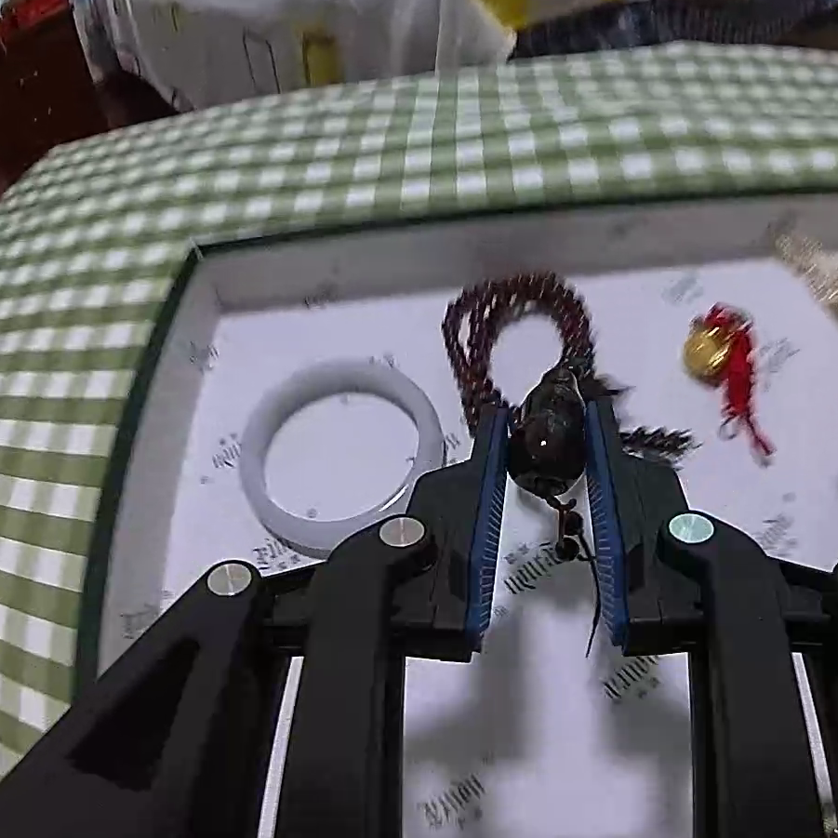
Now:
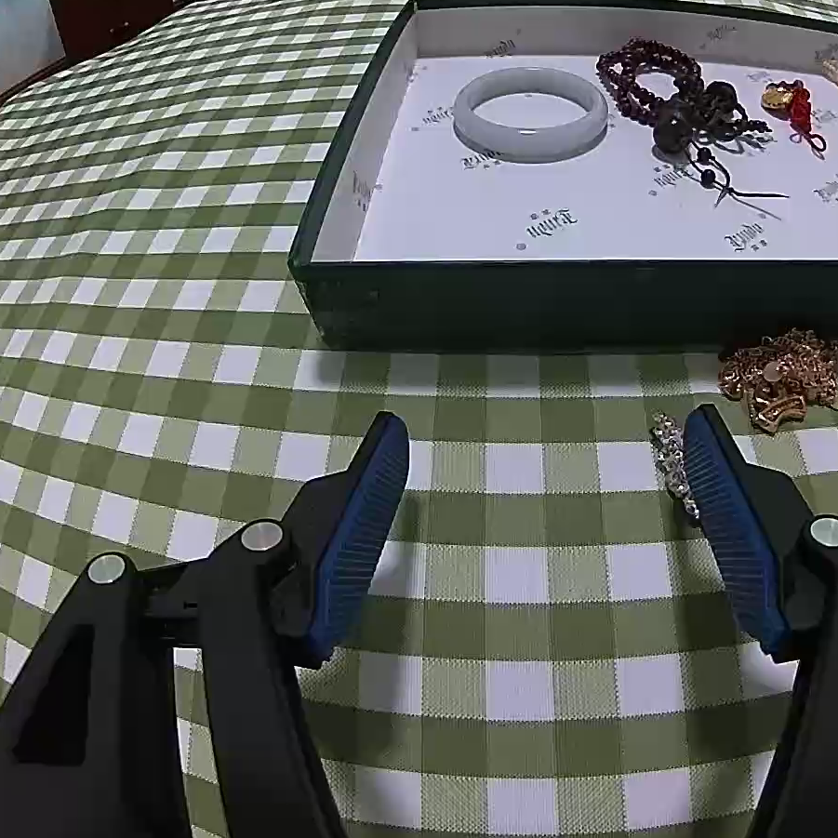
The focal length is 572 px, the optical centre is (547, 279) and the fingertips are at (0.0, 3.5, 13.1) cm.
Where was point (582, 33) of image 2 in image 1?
[425, 257]
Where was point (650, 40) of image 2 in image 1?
[512, 276]
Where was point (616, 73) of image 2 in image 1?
[461, 345]
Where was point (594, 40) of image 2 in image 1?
[444, 265]
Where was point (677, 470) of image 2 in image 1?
out of view
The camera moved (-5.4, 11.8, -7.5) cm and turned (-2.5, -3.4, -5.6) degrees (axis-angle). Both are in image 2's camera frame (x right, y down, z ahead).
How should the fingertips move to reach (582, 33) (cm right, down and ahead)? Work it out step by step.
Same point in image 1: (425, 257)
Lens distortion: too large to triangulate
Depth ≈ 29.6 cm
Right of the camera ≈ 1.9 cm
Down from the camera ≈ -13.7 cm
Offset = (right, down, depth) - fingertips = (1.9, -13.7, 29.6) - (0.0, 3.5, 13.1) = (1.9, -17.2, 16.5) cm
Between the fingers? no
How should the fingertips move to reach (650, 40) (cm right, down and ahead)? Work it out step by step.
Same point in image 1: (512, 276)
Lens distortion: too large to triangulate
Depth ≈ 29.9 cm
Right of the camera ≈ 5.8 cm
Down from the camera ≈ -13.5 cm
Offset = (right, down, depth) - fingertips = (5.8, -13.5, 29.9) - (0.0, 3.5, 13.1) = (5.8, -17.0, 16.8) cm
Between the fingers? no
